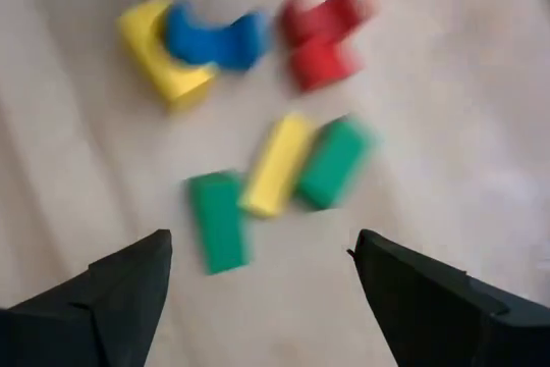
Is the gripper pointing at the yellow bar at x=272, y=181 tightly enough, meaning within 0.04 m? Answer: yes
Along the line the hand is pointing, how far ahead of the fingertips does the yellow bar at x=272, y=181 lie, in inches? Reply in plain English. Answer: Projected onto the approach axis, the distance from the fingertips to the yellow bar at x=272, y=181 comes to 4.2 in.
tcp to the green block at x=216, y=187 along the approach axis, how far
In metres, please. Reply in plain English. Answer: To be level with the green block at x=216, y=187, the gripper must still advance 0.093 m.
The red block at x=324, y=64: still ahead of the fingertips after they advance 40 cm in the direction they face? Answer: no
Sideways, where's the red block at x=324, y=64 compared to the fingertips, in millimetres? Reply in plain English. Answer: Seen from the wrist camera, the red block at x=324, y=64 is offset from the fingertips by 49 mm right.
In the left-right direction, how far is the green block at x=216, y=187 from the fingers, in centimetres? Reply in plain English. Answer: Lining my fingers up with the green block at x=216, y=187 takes a sideways move of 2.4 cm left.
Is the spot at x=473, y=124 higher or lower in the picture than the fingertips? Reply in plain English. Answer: In the picture, the spot at x=473, y=124 appears higher than the fingertips.
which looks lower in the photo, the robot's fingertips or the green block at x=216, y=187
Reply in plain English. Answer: The robot's fingertips are lower in the photo.
